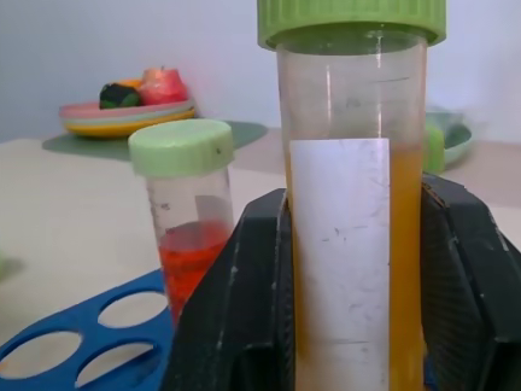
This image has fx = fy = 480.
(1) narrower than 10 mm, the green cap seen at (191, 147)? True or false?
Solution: False
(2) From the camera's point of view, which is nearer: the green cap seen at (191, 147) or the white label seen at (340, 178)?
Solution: white label
